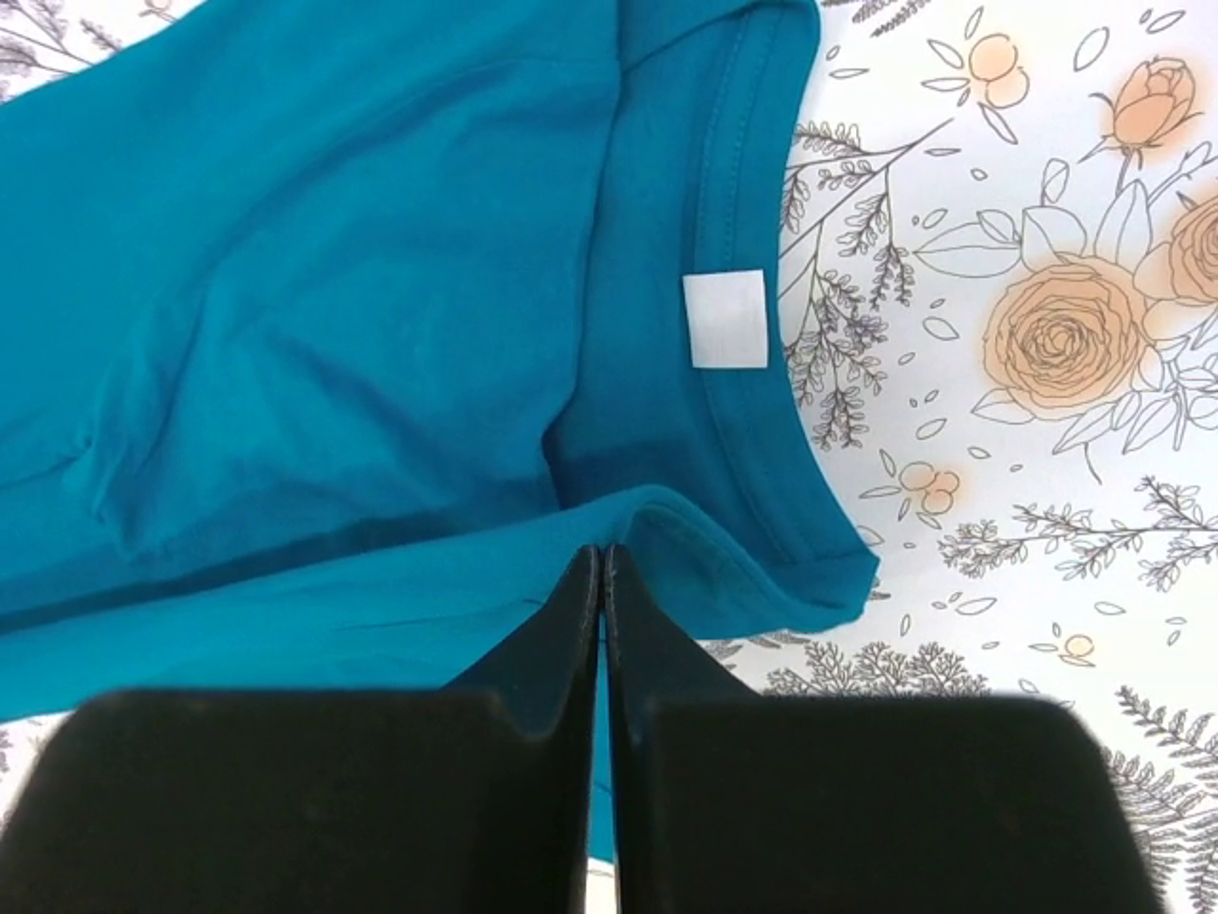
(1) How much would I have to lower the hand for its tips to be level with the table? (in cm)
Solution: 8.2
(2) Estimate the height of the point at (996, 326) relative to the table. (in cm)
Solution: 0.0
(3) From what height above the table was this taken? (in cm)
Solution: 21.4
